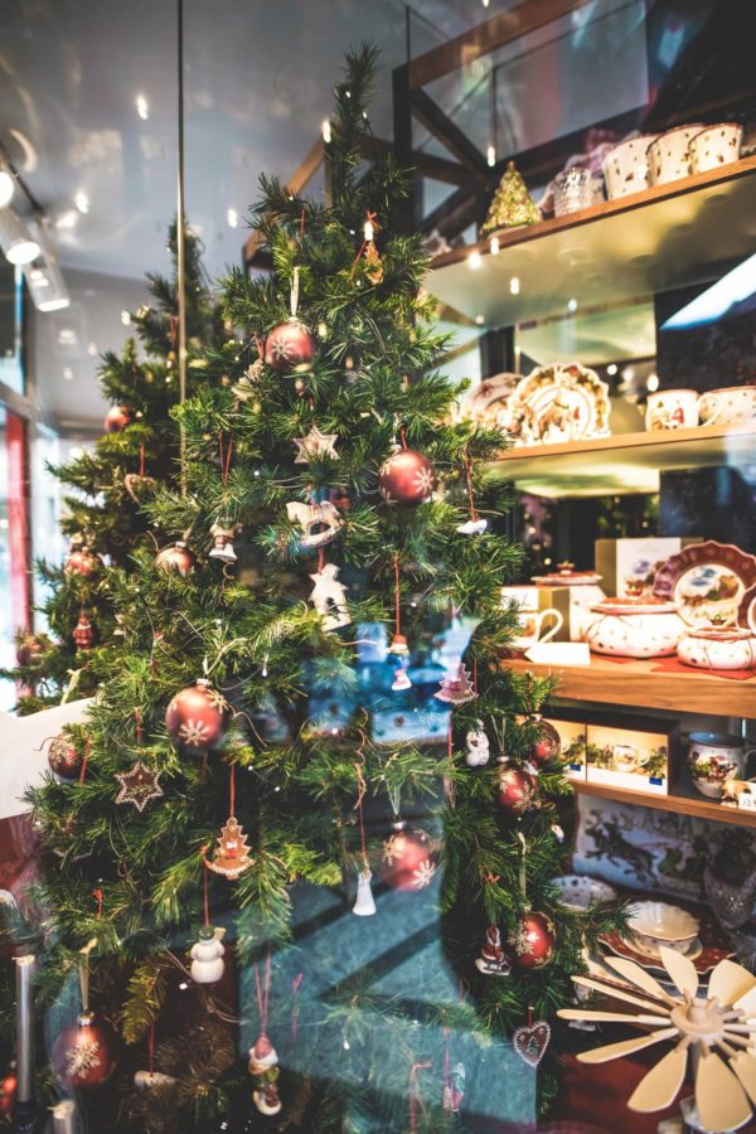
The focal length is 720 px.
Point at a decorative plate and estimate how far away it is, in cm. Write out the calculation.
Pixel: (558, 406)
Endpoints: (505, 418), (607, 395)
Apparent size = √((607 − 505)² + (418 − 395)²) = 105 px
Physical size ≈ 17.8 cm
Depth = focal length × physical size ÷ apparent size = 720 × 17.8 ÷ 105 = 122.1 cm
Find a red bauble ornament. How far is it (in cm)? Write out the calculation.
Pixel: (85, 1053)
Endpoints: (73, 1089), (96, 1017)
Apparent size = √((96 − 73)² + (1089 − 1017)²) = 76 px
Physical size ≈ 8.6 cm
Depth = focal length × physical size ÷ apparent size = 720 × 8.6 ÷ 76 = 81.5 cm
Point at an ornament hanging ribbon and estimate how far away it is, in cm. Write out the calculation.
Pixel: (263, 993)
Endpoints: (262, 1036), (269, 949)
Apparent size = √((269 − 262)² + (1036 − 949)²) = 87 px
Physical size ≈ 10.0 cm
Depth = focal length × physical size ÷ apparent size = 720 × 10.0 ÷ 87 = 82.8 cm
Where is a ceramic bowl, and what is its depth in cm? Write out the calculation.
Pixel: (634, 628)
Endpoints: (584, 628), (684, 628)
Apparent size = 684 − 584 = 100 px
Physical size ≈ 15.9 cm
Depth = focal length × physical size ÷ apparent size = 720 × 15.9 ÷ 100 = 114.5 cm
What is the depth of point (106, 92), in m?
1.544
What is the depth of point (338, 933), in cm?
85.3
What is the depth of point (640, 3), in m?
1.316
